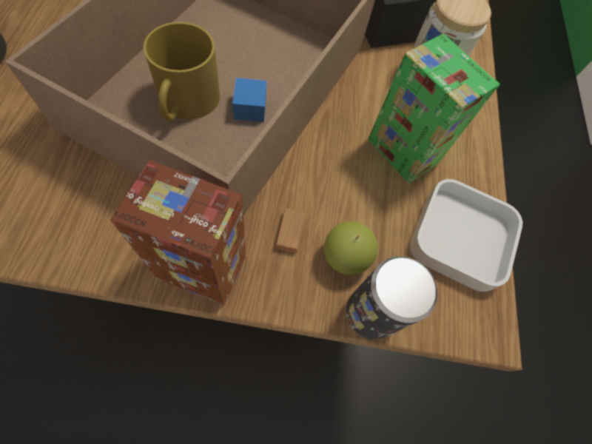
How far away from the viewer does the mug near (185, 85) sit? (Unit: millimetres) around 515 mm
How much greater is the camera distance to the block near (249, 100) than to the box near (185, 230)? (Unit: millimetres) around 233 mm
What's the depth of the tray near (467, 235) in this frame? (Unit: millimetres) around 540 mm
